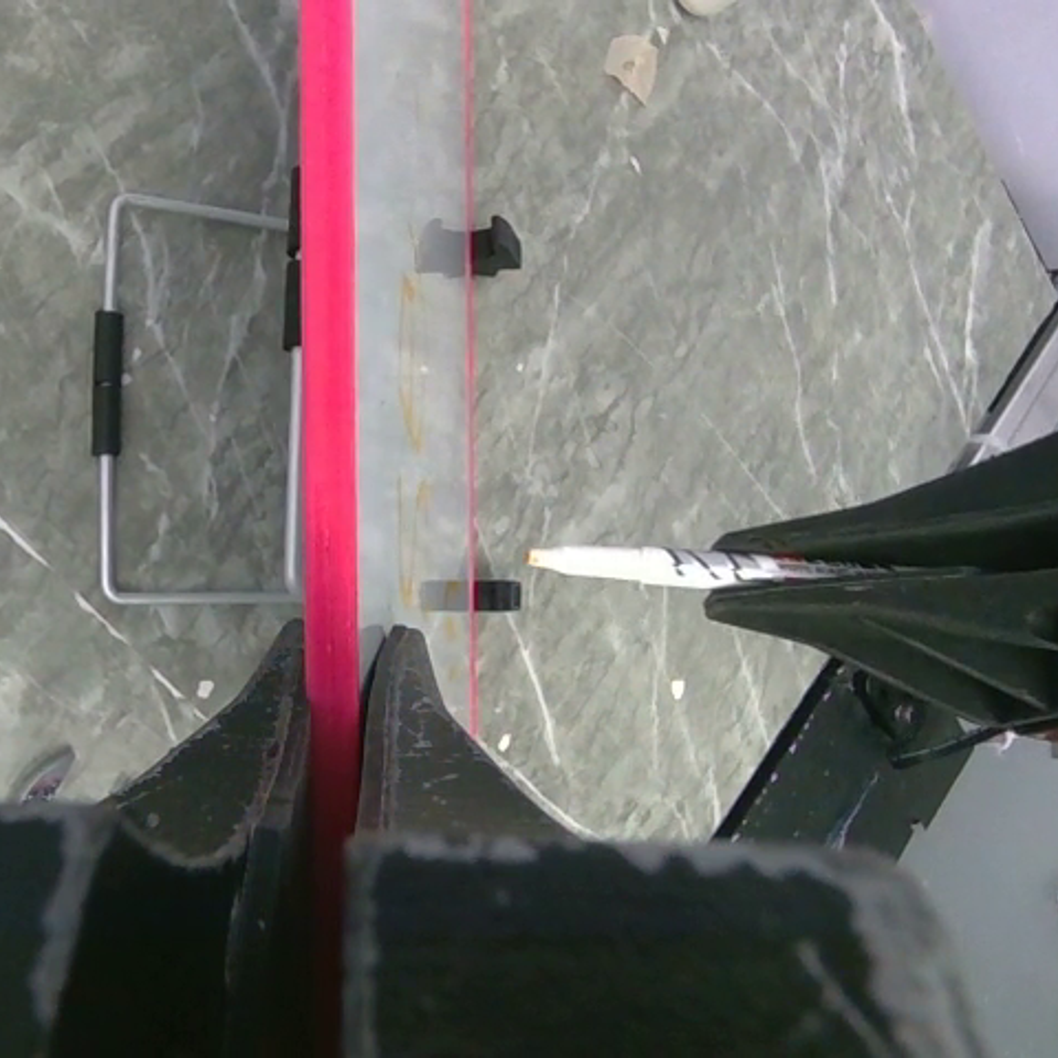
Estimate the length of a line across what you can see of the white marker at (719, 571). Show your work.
True size ≈ 7.6 cm
Endpoints: (527, 558), (831, 579)
Size in pixels = √((831 - 527)² + (579 - 558)²) = 305 px
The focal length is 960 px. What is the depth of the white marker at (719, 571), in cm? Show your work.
Depth = focal length × true size / size in pixels = 960 × 7.6 / 305 = 23.9 cm
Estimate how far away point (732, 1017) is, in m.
0.030
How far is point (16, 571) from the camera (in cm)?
33.8
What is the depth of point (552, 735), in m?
0.445
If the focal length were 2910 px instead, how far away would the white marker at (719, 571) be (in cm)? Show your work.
Depth = focal length × true size / size in pixels = 2910 × 7.6 / 305 = 72.5 cm
